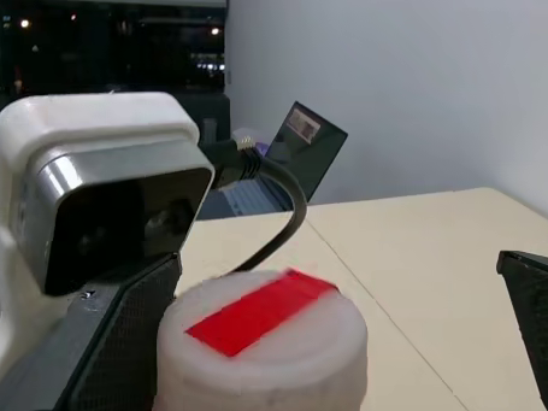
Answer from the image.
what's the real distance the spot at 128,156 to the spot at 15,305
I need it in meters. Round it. Estimated: 0.05 m.
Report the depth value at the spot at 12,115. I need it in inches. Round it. Its depth is about 4 in.
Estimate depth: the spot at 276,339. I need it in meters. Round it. That's 0.08 m.
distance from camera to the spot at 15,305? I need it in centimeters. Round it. Roughly 12 cm from the viewpoint.
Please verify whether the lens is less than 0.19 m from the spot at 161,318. yes
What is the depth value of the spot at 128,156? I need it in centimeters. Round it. Roughly 11 cm from the viewpoint.
